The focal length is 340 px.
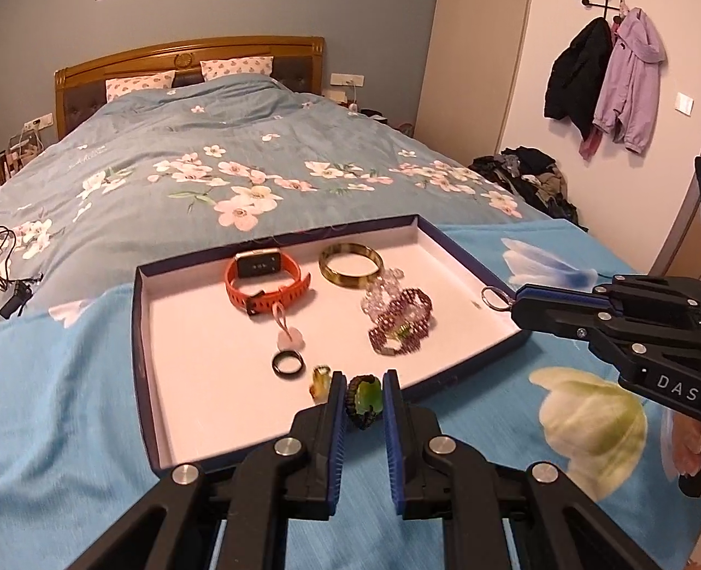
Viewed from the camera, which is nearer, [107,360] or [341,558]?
[341,558]

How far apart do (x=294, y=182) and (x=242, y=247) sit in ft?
1.440

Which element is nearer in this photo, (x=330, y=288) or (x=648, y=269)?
(x=330, y=288)

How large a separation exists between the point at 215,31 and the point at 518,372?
7.682 ft

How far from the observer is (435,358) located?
248 mm

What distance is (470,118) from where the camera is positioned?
1988 millimetres

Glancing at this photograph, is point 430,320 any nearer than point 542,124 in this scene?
Yes

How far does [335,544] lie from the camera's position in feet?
0.447

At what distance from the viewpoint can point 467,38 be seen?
1762 mm

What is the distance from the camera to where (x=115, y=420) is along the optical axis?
0.550 ft

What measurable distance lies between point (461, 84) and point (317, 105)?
44.07 inches

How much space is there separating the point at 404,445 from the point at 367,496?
0.363ft

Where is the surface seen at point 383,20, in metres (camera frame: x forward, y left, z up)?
(1.881, -0.216, 1.925)

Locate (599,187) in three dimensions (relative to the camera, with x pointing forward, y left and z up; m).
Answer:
(1.293, -1.233, 0.499)

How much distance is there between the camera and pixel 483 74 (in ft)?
5.782

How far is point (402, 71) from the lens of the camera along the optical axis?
7.255 feet

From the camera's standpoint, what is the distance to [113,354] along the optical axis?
0.208m
